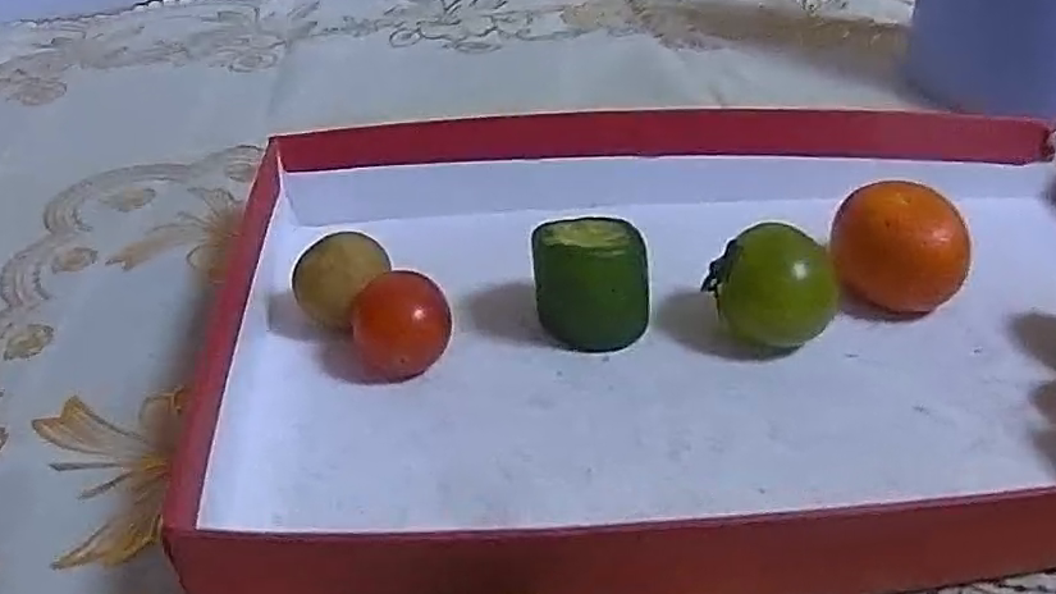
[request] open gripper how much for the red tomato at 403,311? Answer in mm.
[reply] 26 millimetres
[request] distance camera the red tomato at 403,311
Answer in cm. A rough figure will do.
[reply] 24 centimetres
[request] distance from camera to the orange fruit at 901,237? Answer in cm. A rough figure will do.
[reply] 25 centimetres
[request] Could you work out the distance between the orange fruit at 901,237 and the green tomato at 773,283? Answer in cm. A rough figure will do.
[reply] 5 centimetres
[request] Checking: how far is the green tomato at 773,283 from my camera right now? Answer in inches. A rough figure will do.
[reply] 9 inches
